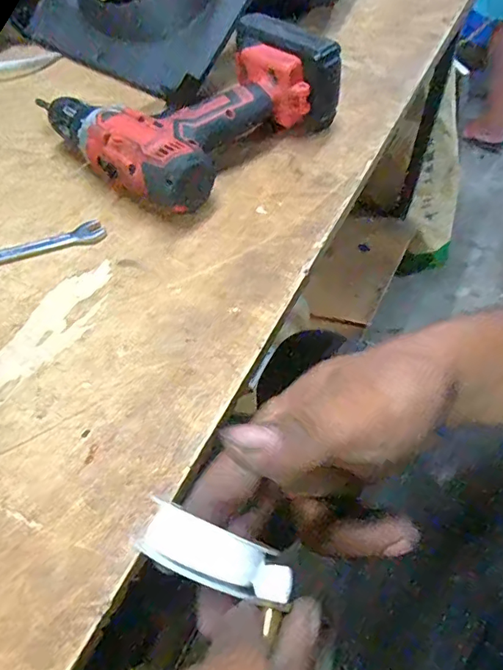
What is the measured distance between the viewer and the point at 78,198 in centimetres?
39.7

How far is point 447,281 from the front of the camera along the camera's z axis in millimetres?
1382

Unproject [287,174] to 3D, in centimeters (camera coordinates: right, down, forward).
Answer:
(3.1, -13.7, 40.6)

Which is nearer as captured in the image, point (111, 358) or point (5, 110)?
point (111, 358)

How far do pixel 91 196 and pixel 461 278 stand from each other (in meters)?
1.247

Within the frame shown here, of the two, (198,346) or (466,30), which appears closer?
(198,346)

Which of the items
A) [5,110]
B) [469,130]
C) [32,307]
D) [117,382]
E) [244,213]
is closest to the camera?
[117,382]

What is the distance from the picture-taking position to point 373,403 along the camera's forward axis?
0.580 ft

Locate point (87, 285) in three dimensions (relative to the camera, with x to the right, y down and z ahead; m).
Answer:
(-0.115, -0.035, 0.336)

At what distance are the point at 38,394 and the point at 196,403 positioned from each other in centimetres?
9.6

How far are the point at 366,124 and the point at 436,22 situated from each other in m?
0.250

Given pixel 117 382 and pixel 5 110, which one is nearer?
pixel 117 382

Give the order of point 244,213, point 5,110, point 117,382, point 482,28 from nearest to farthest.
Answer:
point 117,382, point 244,213, point 5,110, point 482,28

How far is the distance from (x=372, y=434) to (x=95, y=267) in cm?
24.9

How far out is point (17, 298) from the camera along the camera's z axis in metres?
0.333

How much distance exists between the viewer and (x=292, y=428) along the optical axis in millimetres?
167

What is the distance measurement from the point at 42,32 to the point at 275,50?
355 millimetres

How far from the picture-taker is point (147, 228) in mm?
372

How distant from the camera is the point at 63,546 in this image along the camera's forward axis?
234 millimetres

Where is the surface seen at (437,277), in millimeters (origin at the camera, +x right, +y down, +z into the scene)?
(535, -164, 1370)

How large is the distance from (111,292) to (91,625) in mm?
200

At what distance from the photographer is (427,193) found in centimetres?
131.1

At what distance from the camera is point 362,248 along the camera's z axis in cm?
125.6
